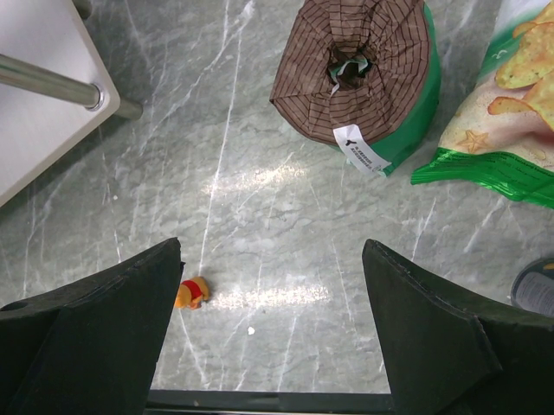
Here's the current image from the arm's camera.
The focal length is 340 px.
the brown-and-green cylinder at x=381, y=60 distance from lens ... 232 mm
the small white tag at x=361, y=147 distance from viewpoint ... 243 mm
the green snack bag at x=511, y=104 distance from viewpoint ... 234 mm
the spot at x=497, y=284 vs the spot at x=442, y=300 closest ... the spot at x=442, y=300
more remote of the spot at x=325, y=313 and the spot at x=440, y=354 ... the spot at x=325, y=313
excess range of the spot at x=293, y=219 relative to the spot at x=491, y=307 ... 296 mm
distance between the green snack bag at x=511, y=104 and the small white tag at x=361, y=147 ... 107 mm
the spot at x=359, y=263 depth ... 352 mm
